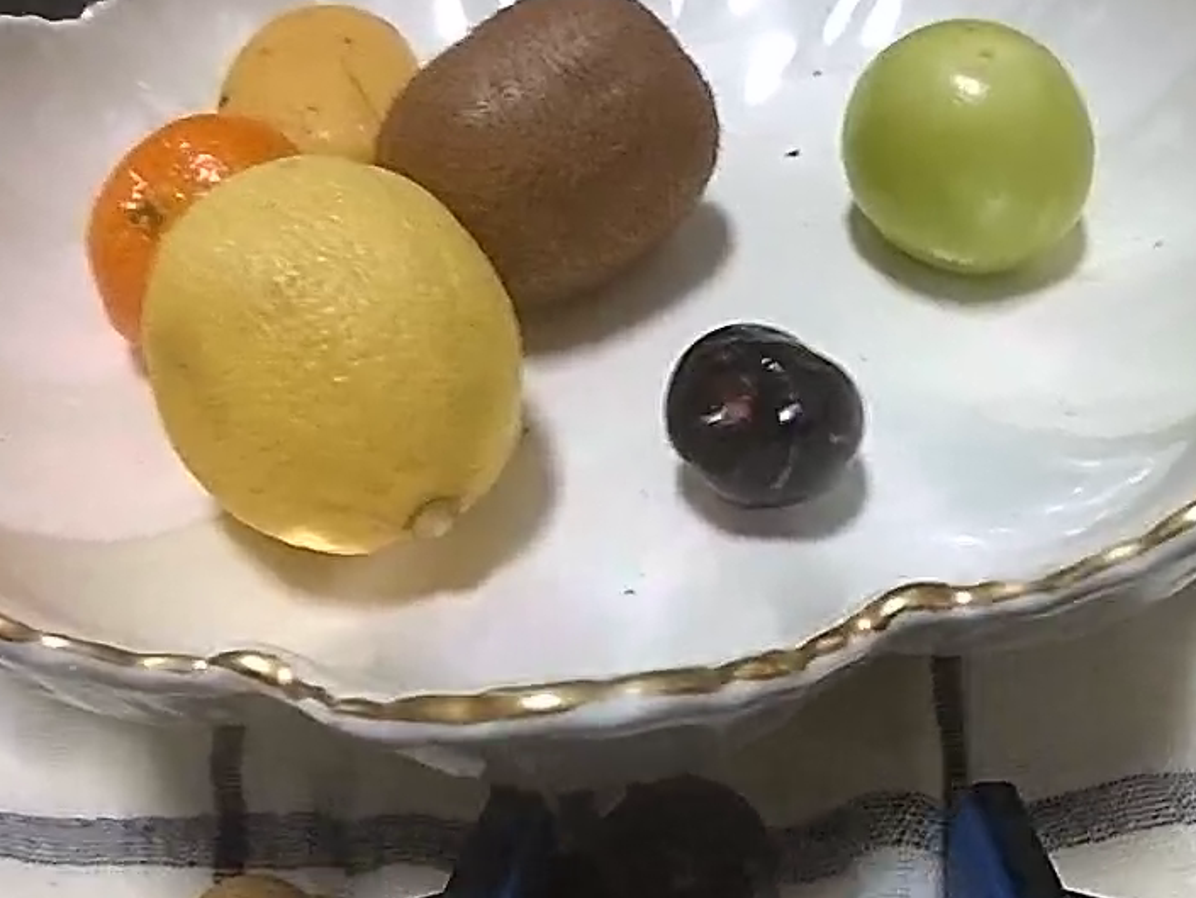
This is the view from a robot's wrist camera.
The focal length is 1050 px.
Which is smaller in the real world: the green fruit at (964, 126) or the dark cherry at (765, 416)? dark cherry
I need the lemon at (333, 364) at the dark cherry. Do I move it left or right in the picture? right
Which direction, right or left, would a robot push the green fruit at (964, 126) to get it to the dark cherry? left
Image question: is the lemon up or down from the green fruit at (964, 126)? down
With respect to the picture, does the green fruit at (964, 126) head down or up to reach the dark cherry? down
